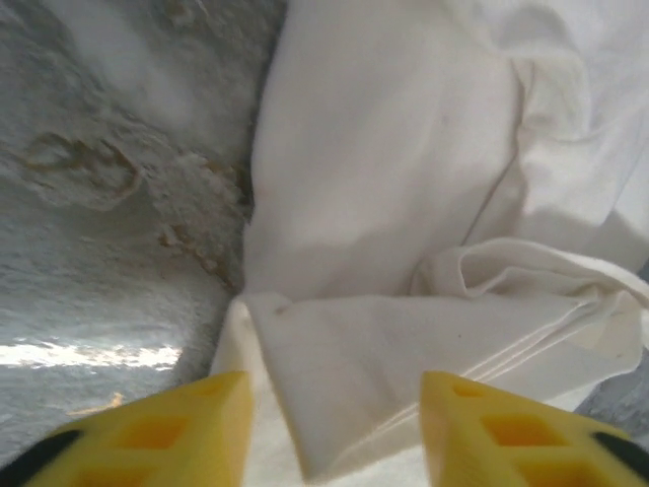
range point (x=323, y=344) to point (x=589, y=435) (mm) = 56
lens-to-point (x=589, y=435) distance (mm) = 62
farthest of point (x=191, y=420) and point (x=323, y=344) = point (x=323, y=344)
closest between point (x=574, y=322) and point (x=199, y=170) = point (x=199, y=170)
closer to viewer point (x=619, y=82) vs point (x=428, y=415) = point (x=428, y=415)
